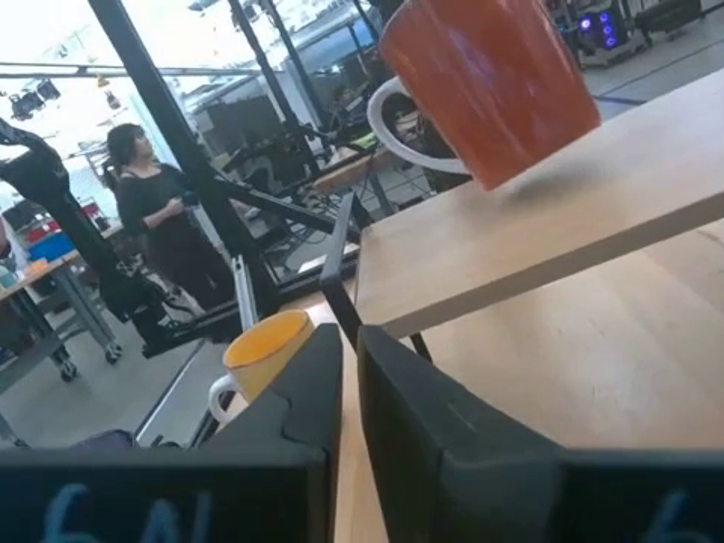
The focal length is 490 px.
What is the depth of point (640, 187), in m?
0.248
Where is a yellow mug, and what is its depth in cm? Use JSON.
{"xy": [254, 346], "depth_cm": 46.0}
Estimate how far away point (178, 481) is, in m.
0.034
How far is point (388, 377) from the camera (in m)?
0.080
